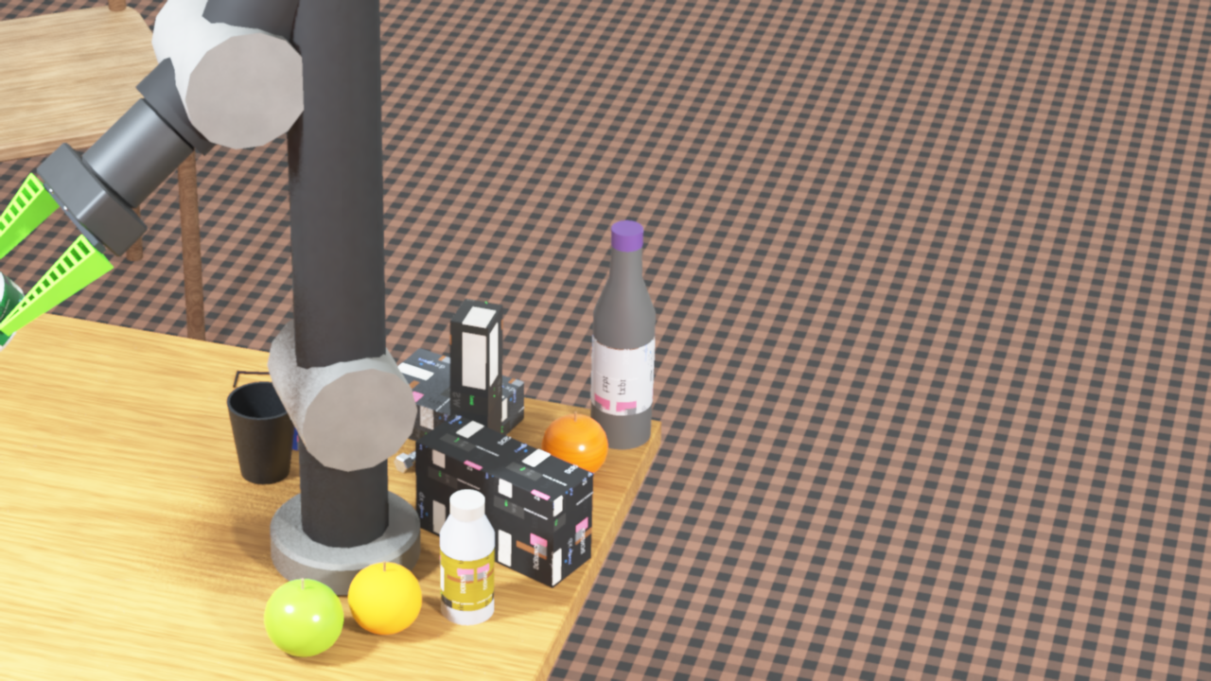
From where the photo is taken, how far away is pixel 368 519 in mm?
2587

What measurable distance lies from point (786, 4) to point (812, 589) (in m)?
1.964

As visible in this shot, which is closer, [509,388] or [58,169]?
[58,169]

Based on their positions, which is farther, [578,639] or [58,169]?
[578,639]

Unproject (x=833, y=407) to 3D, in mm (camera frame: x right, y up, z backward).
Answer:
(356, -104, -4494)

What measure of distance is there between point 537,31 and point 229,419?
288.0 cm

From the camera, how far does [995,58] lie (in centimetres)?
557.2

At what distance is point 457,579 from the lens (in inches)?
99.77

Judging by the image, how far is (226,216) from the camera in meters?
4.964

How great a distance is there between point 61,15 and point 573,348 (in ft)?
3.187

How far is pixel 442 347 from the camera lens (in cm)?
461.5

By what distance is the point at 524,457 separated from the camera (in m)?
2.617

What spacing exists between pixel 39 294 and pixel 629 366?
639 mm

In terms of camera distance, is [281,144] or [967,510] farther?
[281,144]

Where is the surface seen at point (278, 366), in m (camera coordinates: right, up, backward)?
(-0.290, -0.023, -2.550)

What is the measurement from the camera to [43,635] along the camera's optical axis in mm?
2531

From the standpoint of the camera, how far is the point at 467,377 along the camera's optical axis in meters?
2.670
